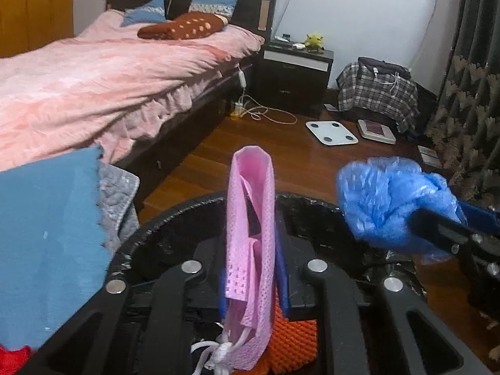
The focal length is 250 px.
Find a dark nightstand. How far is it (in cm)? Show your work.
Pixel: (295, 72)
Endpoints: (252, 70), (327, 85)
Size in the image = sqrt((327 - 252)**2 + (85 - 70)**2) = 76 px
True size ~ 53.8 cm
Depth = focal length * true size / size in the image = 250 * 53.8 / 76 = 177.0 cm
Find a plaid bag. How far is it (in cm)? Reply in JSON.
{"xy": [376, 91], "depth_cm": 161.2}
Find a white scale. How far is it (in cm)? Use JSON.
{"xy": [331, 132], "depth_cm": 159.7}
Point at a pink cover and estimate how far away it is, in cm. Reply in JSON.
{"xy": [70, 89], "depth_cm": 60.7}
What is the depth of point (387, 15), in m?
1.51
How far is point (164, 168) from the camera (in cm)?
105.6
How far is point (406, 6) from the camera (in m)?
1.41
